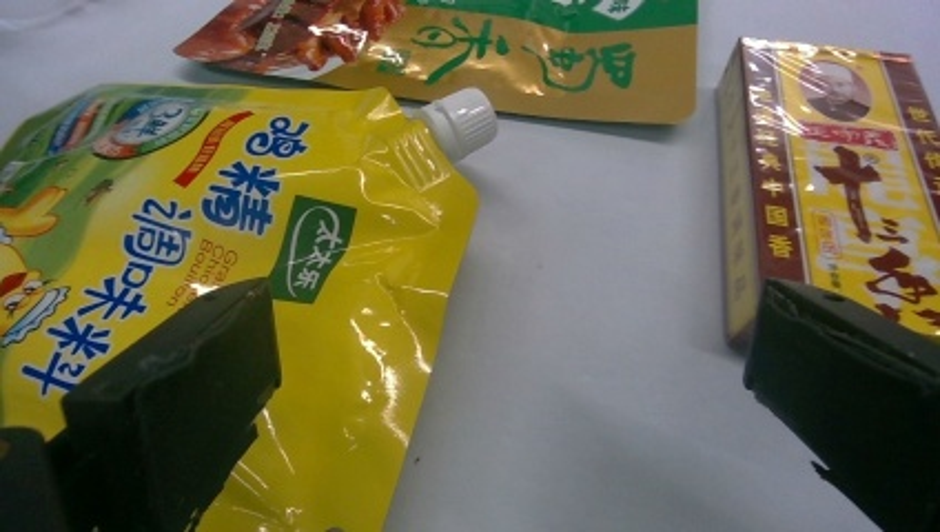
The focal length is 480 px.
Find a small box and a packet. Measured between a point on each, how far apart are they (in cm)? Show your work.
Small box: pixel (828, 118), depth ≈ 15.6 cm
Packet: pixel (575, 60), depth ≈ 20.8 cm
Offset across the image ≈ 8.2 cm
Depth offset = 20.8 - 15.6 = 5.2 cm
Total distance = sqrt(offset across the image^2 + depth offset^2) = sqrt(8.2^2 + 5.2^2) = 9.7 cm
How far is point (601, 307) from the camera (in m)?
0.152
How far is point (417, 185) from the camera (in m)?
0.138
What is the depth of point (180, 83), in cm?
22.5
